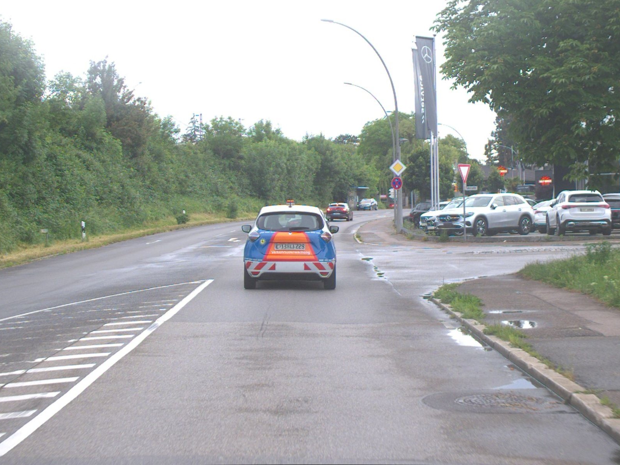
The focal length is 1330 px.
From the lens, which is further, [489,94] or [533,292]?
[489,94]

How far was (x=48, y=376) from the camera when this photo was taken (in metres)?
11.8

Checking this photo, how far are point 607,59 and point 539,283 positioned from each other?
5679 millimetres

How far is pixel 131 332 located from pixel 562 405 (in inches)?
276

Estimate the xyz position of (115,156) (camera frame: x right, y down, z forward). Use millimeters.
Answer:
(-11011, -4272, 75183)

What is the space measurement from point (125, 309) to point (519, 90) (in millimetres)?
10513

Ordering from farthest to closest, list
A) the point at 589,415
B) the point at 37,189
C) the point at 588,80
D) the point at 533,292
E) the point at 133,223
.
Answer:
1. the point at 133,223
2. the point at 37,189
3. the point at 588,80
4. the point at 533,292
5. the point at 589,415

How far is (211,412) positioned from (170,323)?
7212mm

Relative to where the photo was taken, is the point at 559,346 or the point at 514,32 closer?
the point at 559,346

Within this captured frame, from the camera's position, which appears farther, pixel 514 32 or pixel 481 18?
pixel 481 18

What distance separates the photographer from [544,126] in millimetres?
27412

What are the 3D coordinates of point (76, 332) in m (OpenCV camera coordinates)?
(-2.81, 1.19, 16.00)

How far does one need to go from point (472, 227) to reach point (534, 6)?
78.5ft

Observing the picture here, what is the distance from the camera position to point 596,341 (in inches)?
547

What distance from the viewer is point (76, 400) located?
34.3 feet

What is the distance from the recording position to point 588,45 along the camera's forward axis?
26.6 meters

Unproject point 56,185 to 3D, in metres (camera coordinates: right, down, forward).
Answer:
(-11.41, -2.11, 59.89)

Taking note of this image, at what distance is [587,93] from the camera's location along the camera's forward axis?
2564 centimetres

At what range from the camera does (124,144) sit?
77071 millimetres

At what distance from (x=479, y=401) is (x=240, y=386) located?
2004 mm

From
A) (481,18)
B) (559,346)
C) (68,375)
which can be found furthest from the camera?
(481,18)

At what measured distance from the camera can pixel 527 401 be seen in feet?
34.3

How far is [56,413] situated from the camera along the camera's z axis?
9.80m
